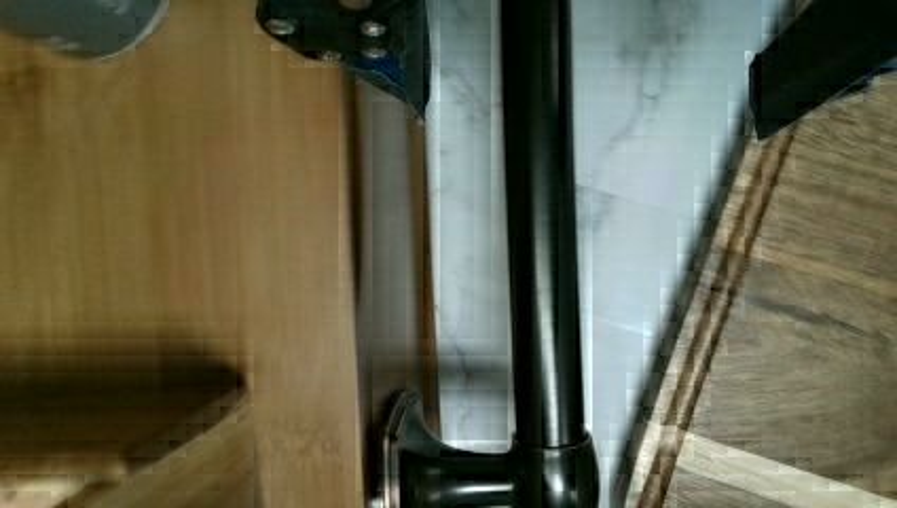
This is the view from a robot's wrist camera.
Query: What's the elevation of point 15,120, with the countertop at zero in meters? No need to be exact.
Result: Roughly 0.13 m.
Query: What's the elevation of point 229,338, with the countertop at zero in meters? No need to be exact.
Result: Roughly 0.13 m.
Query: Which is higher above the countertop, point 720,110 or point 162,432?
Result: Point 162,432.
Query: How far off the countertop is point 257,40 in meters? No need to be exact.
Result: Roughly 0.13 m.
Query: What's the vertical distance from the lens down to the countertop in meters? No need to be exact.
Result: Roughly 0.28 m.
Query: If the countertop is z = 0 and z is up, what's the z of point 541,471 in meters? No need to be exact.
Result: Roughly 0.08 m.
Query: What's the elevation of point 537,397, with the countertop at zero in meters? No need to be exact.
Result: Roughly 0.08 m.
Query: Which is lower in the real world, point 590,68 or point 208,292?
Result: Point 590,68.
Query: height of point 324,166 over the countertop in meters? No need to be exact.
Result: Roughly 0.13 m.
